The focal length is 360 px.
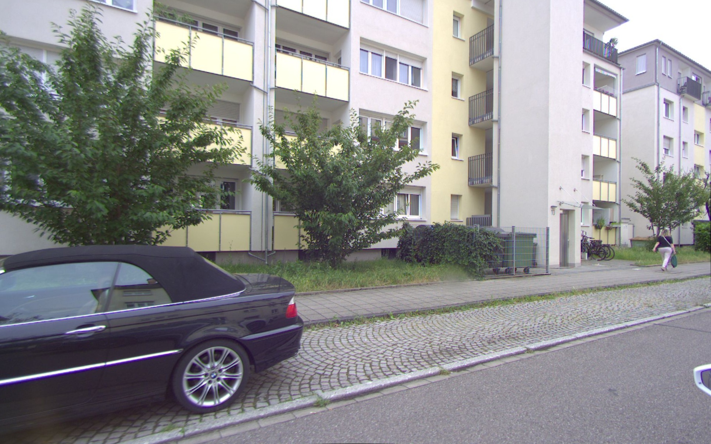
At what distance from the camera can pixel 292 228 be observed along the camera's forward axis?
1313 cm

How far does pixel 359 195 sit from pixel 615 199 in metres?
22.7

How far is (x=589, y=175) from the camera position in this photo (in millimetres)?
25846

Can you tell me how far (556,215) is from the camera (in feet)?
50.3

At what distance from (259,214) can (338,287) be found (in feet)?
17.7

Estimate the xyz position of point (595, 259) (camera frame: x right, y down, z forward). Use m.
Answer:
(10.62, 1.51, 16.33)

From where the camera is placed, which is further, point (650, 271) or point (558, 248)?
point (558, 248)

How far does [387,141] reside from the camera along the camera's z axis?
9422 mm

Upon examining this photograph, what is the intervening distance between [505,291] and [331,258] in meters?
4.82

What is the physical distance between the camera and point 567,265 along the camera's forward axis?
14.4m

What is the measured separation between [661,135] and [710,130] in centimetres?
974

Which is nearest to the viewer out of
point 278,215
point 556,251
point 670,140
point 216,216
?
point 216,216

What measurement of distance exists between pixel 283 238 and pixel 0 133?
320 inches

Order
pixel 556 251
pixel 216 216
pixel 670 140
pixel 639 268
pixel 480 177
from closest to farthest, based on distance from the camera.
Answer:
pixel 216 216 < pixel 639 268 < pixel 556 251 < pixel 480 177 < pixel 670 140

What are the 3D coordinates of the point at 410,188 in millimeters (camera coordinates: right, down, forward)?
(2305, -1552, 16148)

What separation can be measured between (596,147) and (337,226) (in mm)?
21949

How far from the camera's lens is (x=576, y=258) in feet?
49.9

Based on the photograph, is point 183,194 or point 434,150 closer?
point 183,194

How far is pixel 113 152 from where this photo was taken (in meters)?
6.87

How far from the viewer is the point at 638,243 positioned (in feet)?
69.5

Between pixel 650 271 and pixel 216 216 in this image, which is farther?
pixel 650 271

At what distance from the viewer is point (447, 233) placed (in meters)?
11.3

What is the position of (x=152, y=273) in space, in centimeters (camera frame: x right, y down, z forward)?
(-174, 39, 308)
